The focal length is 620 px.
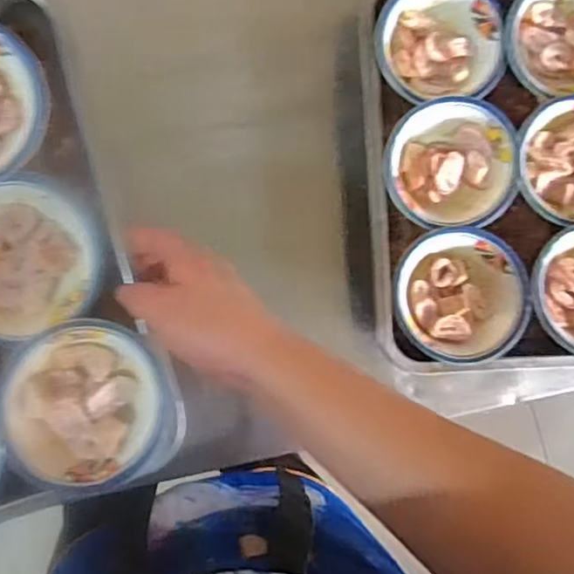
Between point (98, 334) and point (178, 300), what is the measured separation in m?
0.087

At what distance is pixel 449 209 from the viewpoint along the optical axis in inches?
25.80

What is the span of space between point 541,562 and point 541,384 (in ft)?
1.132

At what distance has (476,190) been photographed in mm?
657

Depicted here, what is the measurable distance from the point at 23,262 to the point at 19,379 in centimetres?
8.9

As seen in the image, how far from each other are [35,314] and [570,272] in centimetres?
51.1

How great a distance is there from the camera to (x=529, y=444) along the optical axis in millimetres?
1511

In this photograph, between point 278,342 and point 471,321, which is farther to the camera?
point 471,321

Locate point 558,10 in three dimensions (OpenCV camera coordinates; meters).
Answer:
(0.261, -0.283, 0.677)

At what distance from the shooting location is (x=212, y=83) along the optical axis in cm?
60.1

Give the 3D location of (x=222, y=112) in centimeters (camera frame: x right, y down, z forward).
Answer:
(-6.9, -17.7, 60.6)

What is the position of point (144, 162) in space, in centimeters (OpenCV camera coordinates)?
(-14.5, -12.6, 59.6)

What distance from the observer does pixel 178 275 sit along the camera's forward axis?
41.4cm

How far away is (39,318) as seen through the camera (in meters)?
0.452

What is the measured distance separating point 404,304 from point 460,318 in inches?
2.13

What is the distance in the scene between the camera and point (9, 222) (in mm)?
439

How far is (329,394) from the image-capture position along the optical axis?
396mm

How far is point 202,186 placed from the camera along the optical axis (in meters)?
0.612

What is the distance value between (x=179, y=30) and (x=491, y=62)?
310mm
